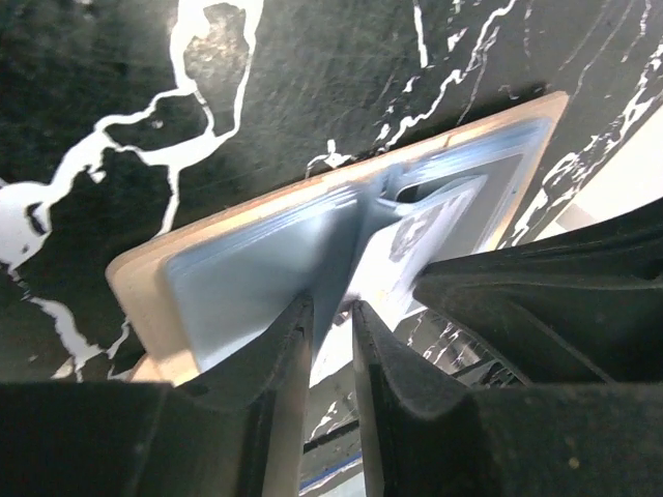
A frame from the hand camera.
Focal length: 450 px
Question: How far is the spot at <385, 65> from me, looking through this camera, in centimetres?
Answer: The camera is 10.9cm from the spot at <385, 65>.

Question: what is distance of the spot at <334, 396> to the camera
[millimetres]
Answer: Close to 250mm.

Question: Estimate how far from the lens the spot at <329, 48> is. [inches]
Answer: That's 3.8in.

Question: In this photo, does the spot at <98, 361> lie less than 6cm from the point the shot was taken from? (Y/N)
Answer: N

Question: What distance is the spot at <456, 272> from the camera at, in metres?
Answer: Its depth is about 0.164m.

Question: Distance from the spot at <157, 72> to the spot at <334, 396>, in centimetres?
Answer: I'd say 20.7cm.

